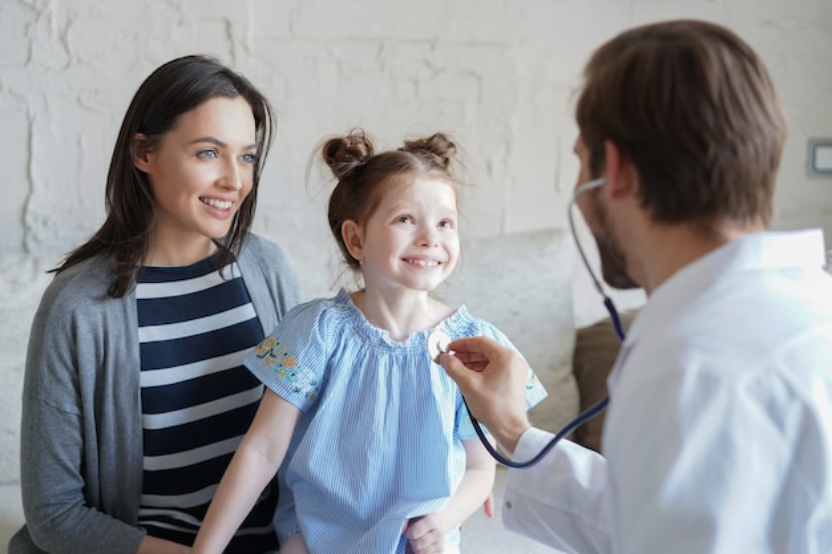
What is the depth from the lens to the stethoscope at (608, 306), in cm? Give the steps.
Edges: (603, 180), (478, 438)
Actual span across the view ≈ 33.2 cm
Span in the image = √((603 − 478)² + (438 − 180)²) = 287 px
Focal length ≈ 970 px
Depth = focal length × actual span ÷ span in the image = 970 × 33.2 ÷ 287 = 112.2 cm
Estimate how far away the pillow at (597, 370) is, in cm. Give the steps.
Edges: (630, 309), (591, 449)
Actual span across the view ≈ 34.6 cm
Span in the image = √((630 − 591)² + (449 − 309)²) = 145 px
Depth = focal length × actual span ÷ span in the image = 970 × 34.6 ÷ 145 = 231.5 cm
